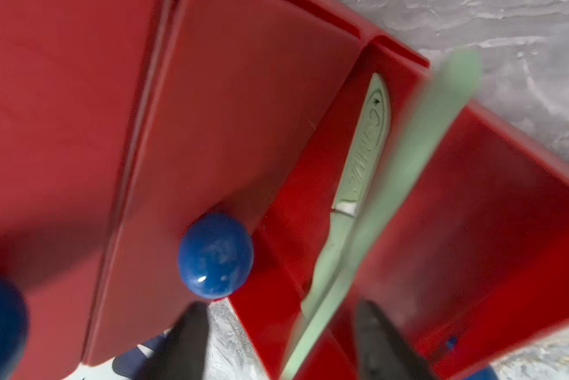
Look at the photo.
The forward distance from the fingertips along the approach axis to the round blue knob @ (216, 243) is two centimetres.
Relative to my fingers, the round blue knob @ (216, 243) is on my left.
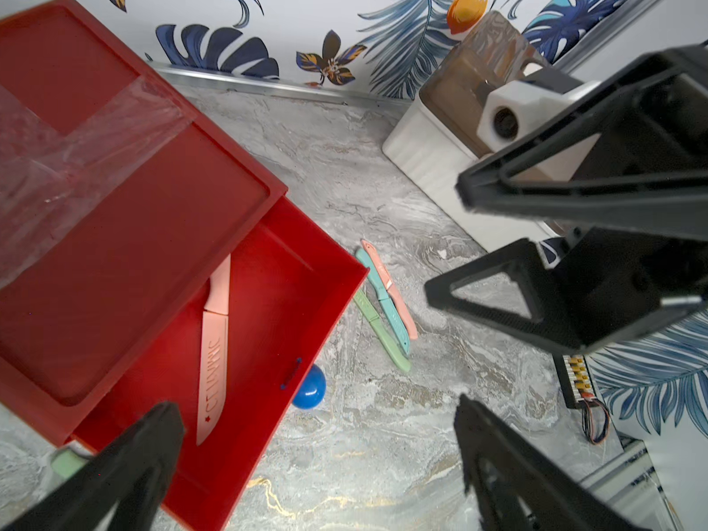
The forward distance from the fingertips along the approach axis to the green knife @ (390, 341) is twenty-nine centimetres.
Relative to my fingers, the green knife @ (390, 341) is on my right.
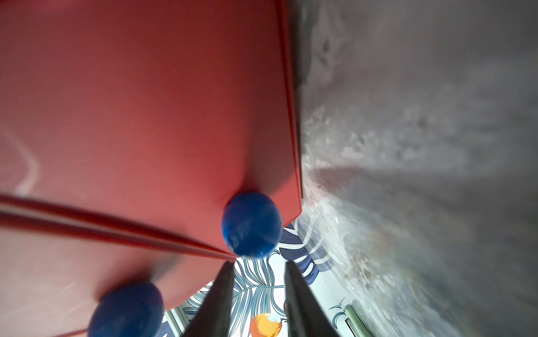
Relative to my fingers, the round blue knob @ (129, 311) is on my left.
